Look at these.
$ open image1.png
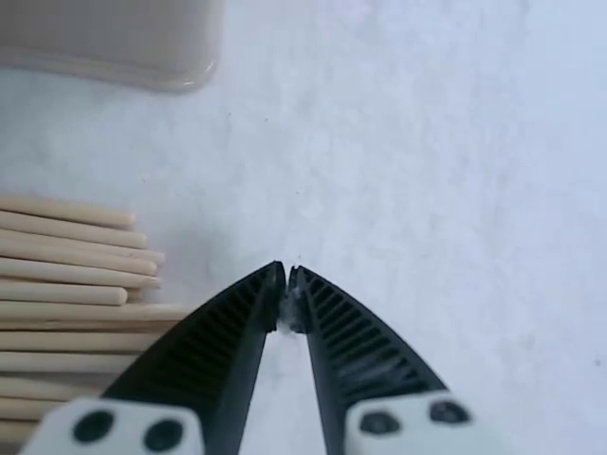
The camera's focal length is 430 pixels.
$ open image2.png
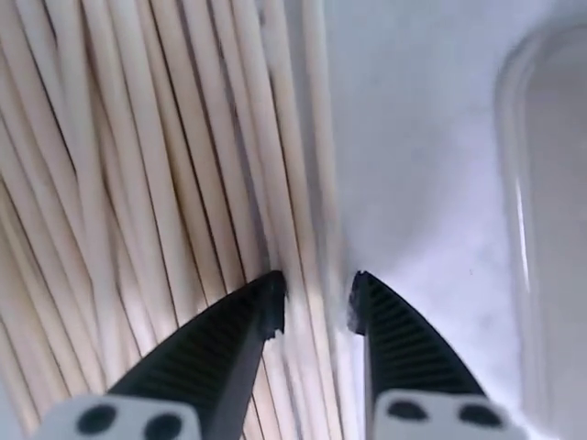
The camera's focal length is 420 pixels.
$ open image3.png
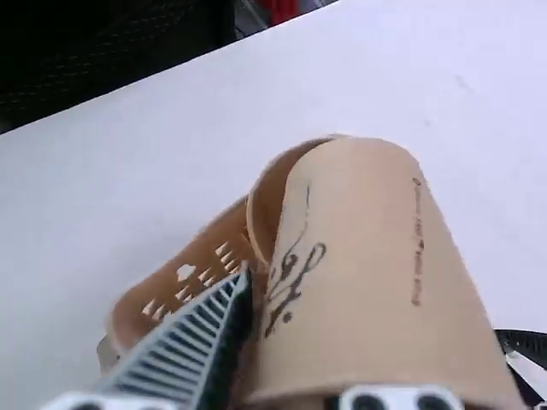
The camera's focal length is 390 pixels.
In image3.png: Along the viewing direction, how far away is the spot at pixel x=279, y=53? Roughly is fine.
It's roughly 38 cm from the lens.
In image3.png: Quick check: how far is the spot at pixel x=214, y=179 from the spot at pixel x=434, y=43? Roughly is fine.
Around 26 cm.
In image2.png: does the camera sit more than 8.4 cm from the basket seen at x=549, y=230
yep
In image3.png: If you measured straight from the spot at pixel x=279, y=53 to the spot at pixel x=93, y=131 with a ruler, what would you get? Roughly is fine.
Straight line: 19 cm.
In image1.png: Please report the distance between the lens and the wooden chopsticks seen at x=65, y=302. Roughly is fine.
15 cm.
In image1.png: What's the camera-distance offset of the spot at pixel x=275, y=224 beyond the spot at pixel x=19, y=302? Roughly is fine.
4 cm more distance.
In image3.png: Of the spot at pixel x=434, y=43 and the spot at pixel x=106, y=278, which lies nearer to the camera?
The spot at pixel x=106, y=278, by the look of it.
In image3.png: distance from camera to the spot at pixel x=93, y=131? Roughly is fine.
Around 36 cm.
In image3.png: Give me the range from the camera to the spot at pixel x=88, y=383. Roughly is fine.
Roughly 29 cm from the viewpoint.
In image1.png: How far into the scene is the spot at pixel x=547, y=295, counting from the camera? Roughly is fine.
21 cm.
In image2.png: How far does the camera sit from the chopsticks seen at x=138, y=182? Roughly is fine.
Somewhere near 12 cm.
